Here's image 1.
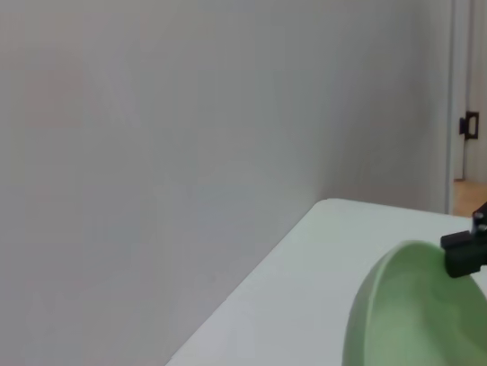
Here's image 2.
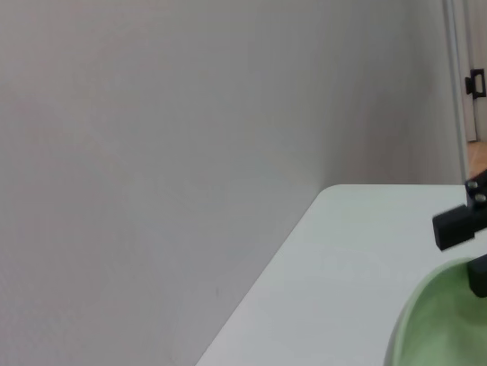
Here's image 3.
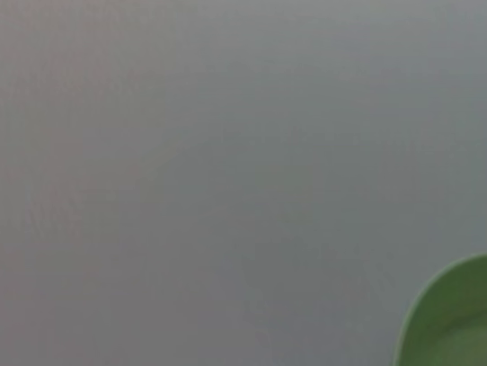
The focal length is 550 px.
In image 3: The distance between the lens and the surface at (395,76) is 15.0 inches.
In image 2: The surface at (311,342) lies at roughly 24.2 inches from the camera.
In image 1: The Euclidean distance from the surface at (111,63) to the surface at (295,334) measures 15.2 inches.
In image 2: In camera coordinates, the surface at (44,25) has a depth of 17.5 inches.
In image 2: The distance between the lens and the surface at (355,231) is 30.7 inches.
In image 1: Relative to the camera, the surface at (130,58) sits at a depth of 20.9 inches.
